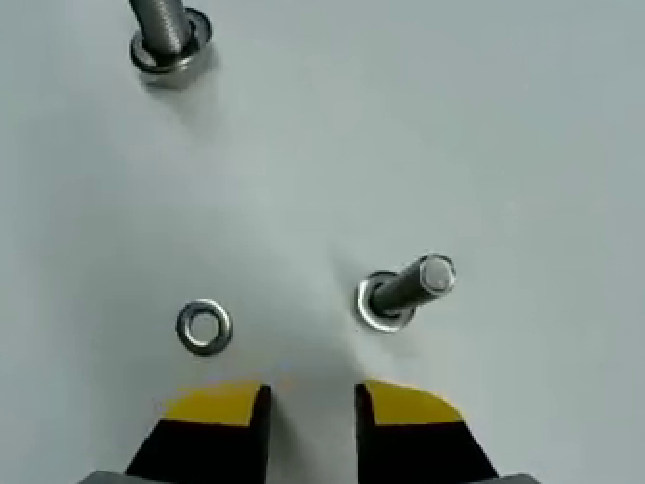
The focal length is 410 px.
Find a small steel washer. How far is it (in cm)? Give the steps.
Pixel: (203, 307)
Opposite edges: (183, 307), (224, 348)
Apparent span = sqrt((224 - 183)^2 + (348 - 307)^2) = 58 px
Real span ≈ 2.0 cm
Distance = focal length * real span / apparent span = 410 * 2.0 / 58 = 14.1 cm
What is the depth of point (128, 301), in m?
0.136
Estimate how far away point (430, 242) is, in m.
0.144
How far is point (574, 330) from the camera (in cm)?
13.0
